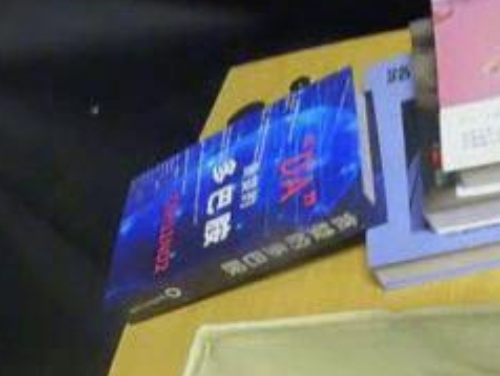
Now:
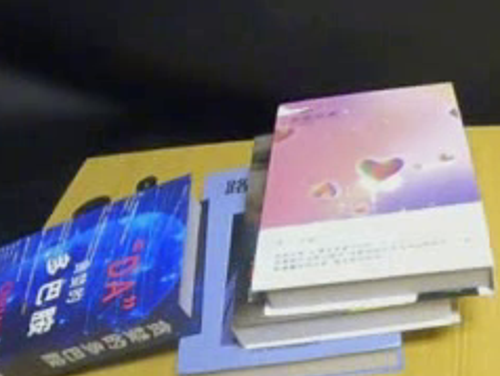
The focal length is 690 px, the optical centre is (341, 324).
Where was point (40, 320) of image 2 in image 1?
[215, 228]
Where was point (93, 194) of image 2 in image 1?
[246, 100]
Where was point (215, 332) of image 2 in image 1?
[403, 221]
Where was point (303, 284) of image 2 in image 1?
[496, 160]
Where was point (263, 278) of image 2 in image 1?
[453, 157]
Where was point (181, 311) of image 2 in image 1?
[366, 202]
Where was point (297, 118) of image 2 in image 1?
[453, 0]
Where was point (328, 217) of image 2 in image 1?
out of view
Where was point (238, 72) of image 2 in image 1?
out of view
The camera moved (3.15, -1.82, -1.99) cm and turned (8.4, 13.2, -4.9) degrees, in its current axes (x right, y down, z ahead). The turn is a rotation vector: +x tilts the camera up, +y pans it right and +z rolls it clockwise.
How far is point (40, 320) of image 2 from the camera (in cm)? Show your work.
In image 1: (215, 228)
Lens distortion: too large to triangulate
Estimated depth ≈ 53.3 cm
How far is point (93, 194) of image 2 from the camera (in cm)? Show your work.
In image 1: (246, 100)
Lens distortion: too large to triangulate
Estimated depth ≈ 77.2 cm
